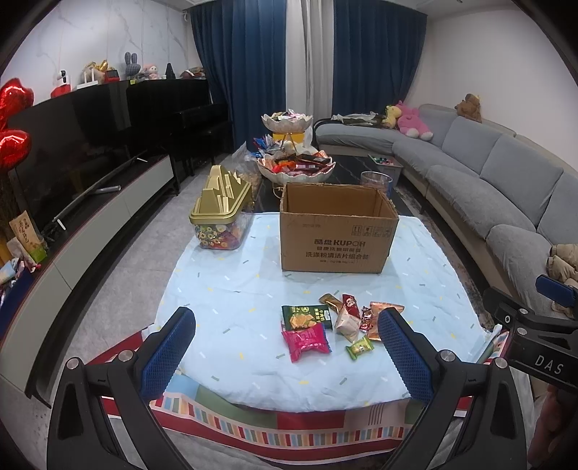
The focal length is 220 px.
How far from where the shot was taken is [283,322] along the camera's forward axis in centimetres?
39.6

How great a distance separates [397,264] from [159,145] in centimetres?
197.4

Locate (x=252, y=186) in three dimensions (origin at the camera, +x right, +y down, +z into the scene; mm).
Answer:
(-129, -226, 819)

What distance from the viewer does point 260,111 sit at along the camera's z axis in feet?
7.688

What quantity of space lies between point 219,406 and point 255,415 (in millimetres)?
69

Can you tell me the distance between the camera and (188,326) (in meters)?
0.100

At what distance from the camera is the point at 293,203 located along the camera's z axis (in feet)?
1.794

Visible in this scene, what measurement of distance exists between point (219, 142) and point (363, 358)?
2422 millimetres

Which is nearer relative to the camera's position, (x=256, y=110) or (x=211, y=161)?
(x=211, y=161)

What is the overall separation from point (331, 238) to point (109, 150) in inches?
74.01

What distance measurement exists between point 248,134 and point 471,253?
2650 mm

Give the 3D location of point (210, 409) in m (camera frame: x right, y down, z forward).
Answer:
(-0.119, 0.254, 0.262)

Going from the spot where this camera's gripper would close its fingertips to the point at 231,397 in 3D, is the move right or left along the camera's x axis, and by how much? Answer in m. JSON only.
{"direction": "left", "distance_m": 0.087}

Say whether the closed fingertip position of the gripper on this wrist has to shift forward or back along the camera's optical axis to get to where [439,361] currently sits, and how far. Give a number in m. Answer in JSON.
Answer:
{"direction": "back", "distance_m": 0.070}

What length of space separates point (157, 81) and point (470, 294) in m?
2.746

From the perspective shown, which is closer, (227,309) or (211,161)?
(227,309)

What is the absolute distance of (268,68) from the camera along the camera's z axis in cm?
201.1

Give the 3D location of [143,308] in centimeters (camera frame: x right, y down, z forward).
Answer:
(-69.7, 30.4, 89.2)

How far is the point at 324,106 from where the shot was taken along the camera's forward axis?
2396 millimetres

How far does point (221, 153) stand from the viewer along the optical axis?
2.429m

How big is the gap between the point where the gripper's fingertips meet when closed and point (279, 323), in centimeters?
28.6

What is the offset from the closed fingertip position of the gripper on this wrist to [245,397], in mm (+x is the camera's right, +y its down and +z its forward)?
(-64, 201, 155)

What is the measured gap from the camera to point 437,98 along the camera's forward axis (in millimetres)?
1892

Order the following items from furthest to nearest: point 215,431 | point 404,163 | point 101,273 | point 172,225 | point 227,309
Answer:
point 404,163, point 172,225, point 101,273, point 227,309, point 215,431

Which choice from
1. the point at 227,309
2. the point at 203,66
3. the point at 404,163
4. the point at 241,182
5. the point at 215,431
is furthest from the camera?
the point at 203,66

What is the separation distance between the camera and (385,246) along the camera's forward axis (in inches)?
16.87
